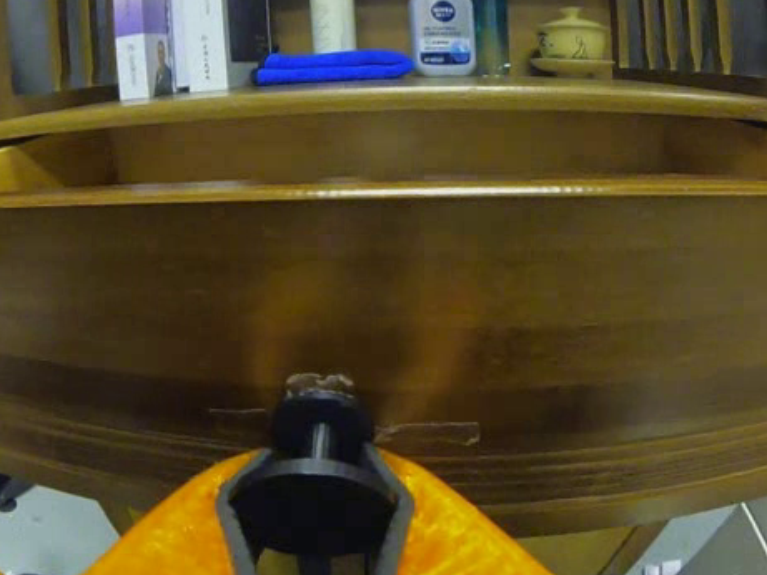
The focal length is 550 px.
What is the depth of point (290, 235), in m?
0.141
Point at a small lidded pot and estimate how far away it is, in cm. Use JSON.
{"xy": [573, 42], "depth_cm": 46.6}
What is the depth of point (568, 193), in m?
0.130
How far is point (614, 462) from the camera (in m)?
0.160
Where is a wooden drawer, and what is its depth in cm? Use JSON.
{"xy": [401, 321], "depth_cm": 14.8}
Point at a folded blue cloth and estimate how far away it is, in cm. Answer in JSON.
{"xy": [331, 67], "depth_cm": 45.4}
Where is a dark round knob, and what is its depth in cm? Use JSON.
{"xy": [318, 486], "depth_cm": 11.4}
